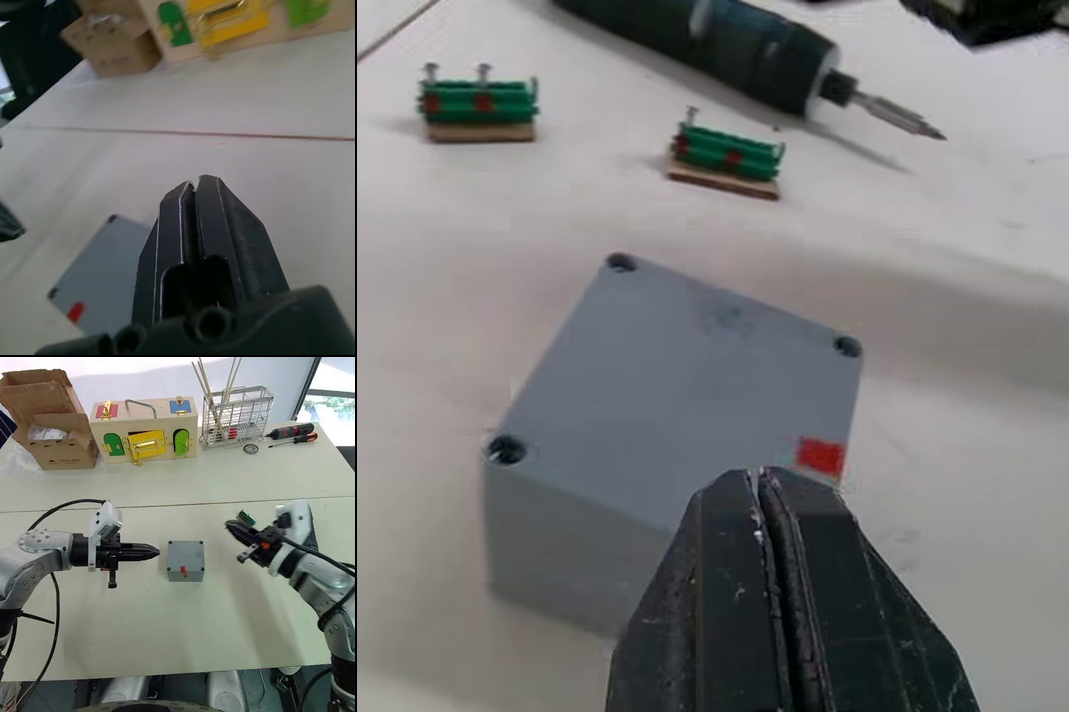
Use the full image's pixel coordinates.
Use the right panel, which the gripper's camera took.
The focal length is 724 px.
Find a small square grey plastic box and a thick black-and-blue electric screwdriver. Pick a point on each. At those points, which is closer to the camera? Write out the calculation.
Small square grey plastic box: at (666, 425), depth ≈ 15.1 cm
Thick black-and-blue electric screwdriver: at (716, 35), depth ≈ 35.1 cm
Depths: 15.1 < 35.1
Closer: small square grey plastic box
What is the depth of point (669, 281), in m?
0.182
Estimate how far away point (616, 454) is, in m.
0.143
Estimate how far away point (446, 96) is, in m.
0.281
